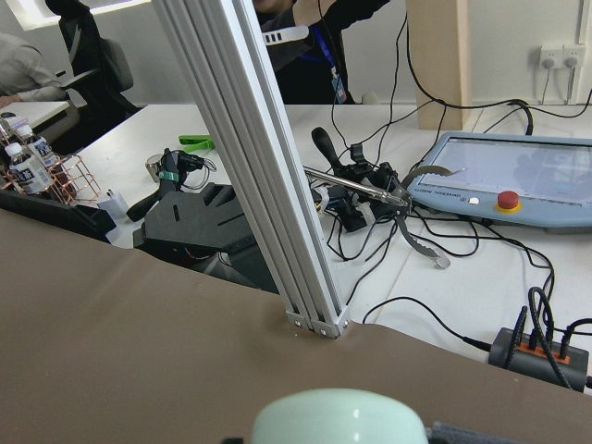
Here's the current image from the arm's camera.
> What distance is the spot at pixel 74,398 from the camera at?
50.7 cm.
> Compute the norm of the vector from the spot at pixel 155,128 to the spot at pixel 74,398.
103.4 cm.
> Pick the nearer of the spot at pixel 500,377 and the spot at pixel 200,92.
The spot at pixel 200,92.
